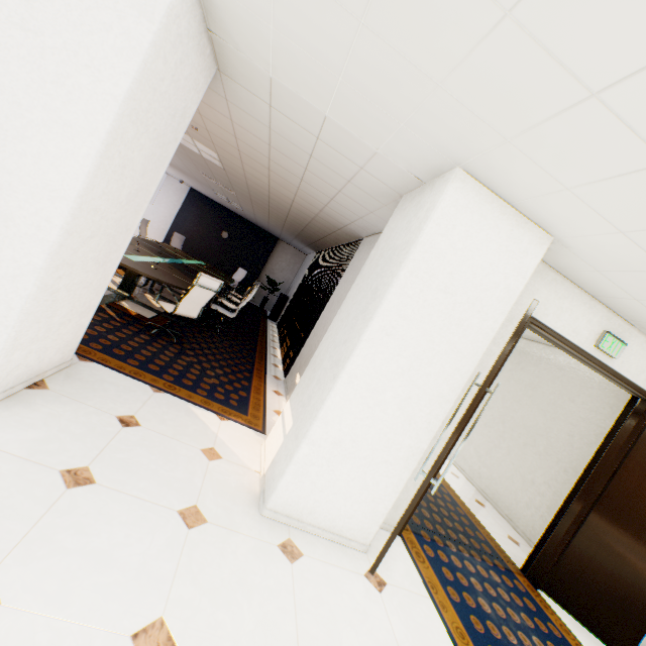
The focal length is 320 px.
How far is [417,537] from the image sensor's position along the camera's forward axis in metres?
3.37

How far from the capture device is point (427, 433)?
2660mm

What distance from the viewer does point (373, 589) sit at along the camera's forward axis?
2404 mm

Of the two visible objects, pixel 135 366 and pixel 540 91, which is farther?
pixel 135 366

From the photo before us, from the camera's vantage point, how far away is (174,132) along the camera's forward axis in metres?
2.68

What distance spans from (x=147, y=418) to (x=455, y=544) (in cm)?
357

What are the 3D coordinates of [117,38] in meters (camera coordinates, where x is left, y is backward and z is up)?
(1.19, -1.87, 1.64)

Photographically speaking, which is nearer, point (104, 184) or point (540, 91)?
point (540, 91)

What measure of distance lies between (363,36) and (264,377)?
4.81m

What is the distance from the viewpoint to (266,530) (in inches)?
94.6

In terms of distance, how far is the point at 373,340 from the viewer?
2.45 m

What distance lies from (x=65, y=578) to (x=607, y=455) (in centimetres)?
492

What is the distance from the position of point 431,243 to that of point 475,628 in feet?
10.0

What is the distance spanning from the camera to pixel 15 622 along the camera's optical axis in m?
1.28

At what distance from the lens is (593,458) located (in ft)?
12.4

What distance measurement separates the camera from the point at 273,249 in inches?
551

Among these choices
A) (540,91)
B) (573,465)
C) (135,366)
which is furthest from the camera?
(573,465)

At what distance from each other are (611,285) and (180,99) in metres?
3.85

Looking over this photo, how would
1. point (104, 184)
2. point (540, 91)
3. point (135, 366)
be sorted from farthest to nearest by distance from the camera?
point (135, 366)
point (104, 184)
point (540, 91)

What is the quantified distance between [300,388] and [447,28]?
9.14ft

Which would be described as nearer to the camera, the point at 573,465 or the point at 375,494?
the point at 375,494

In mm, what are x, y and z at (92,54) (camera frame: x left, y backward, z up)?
(1329, -1861, 1550)

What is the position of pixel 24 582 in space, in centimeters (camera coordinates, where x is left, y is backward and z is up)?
(130, -141, -113)
